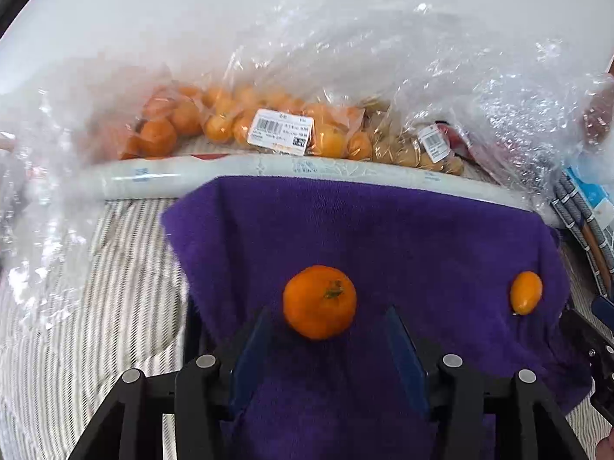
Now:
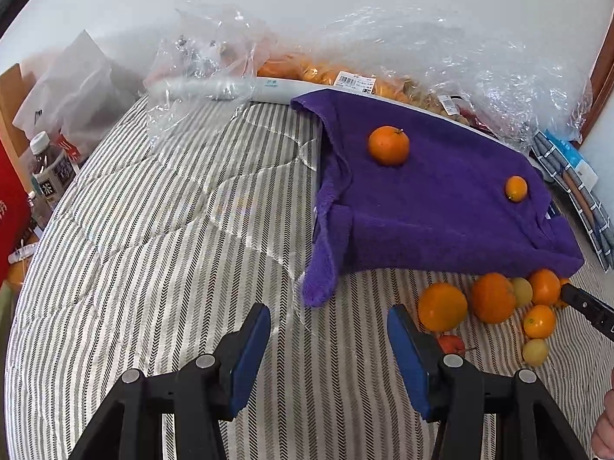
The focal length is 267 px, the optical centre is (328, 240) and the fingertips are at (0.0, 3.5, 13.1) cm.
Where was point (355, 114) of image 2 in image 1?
[266, 229]
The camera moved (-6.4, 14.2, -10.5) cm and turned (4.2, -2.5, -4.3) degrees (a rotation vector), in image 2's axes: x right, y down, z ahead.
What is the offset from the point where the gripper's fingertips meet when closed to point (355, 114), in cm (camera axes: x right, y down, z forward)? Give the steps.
Same point in image 1: (266, 229)
Lens distortion: too large to triangulate
Estimated depth ≈ 28.6 cm
Right of the camera ≈ 3.2 cm
Down from the camera ≈ -14.8 cm
From the fingertips = (right, down, depth) - fingertips = (3.2, -14.8, 28.6) - (0.0, 3.5, 13.1) = (3.2, -18.3, 15.5) cm
Between the fingers? no
